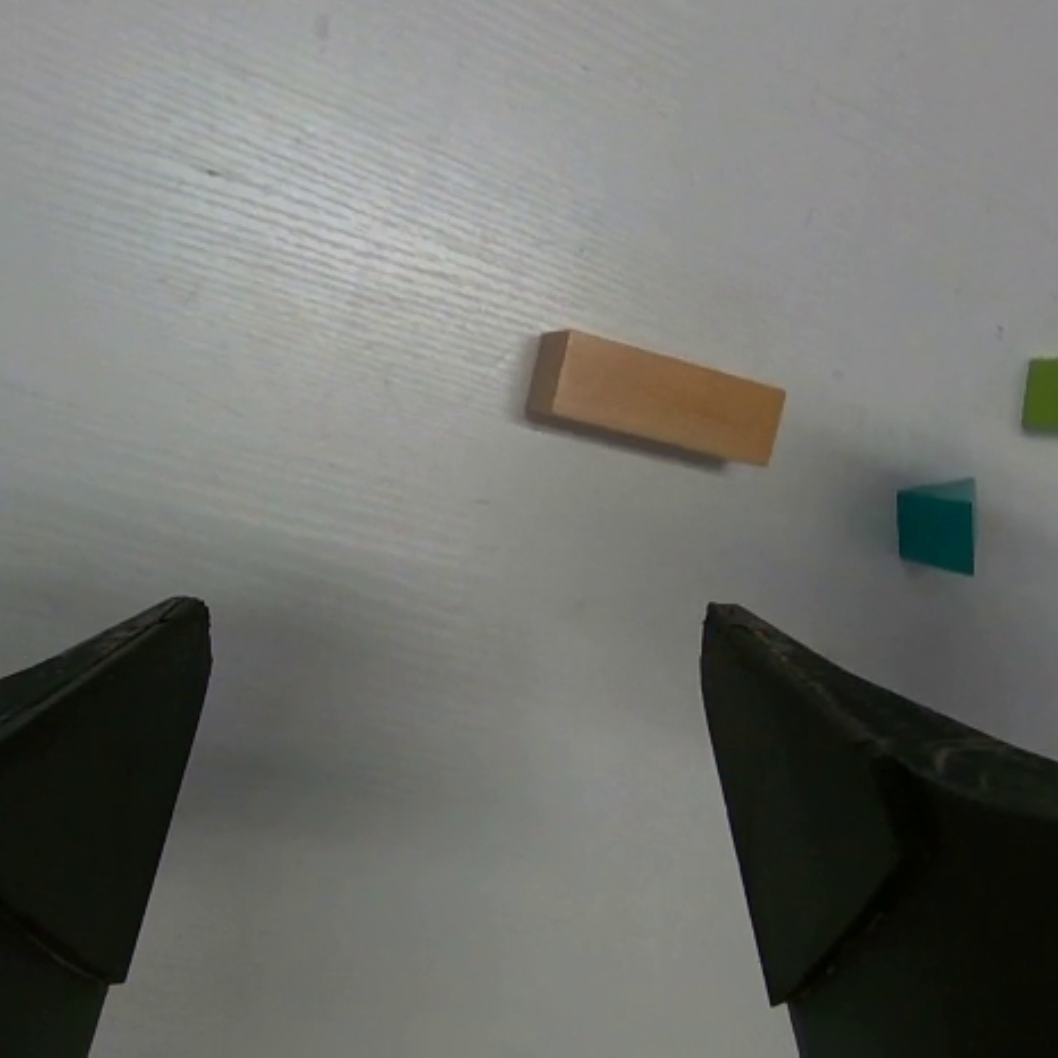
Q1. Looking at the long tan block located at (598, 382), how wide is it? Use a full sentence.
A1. Side to side, the width of the long tan block located at (598, 382) is about 2.5 centimetres.

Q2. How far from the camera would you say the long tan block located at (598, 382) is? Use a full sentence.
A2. The long tan block located at (598, 382) has a depth from the camera of 26.1 centimetres.

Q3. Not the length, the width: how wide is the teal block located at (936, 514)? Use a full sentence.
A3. The teal block located at (936, 514) is approximately 2.7 centimetres in width.

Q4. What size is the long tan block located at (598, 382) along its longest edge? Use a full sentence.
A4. In the real world, the longest dimension of the long tan block located at (598, 382) is about 7.8 centimetres.

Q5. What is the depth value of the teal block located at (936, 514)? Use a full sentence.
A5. The teal block located at (936, 514) appears at a camera distance of 30.9 centimetres.

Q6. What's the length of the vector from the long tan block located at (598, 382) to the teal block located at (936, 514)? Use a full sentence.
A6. In the real scene, the long tan block located at (598, 382) and the teal block located at (936, 514) are separated by 13.9 centimetres, point to point.

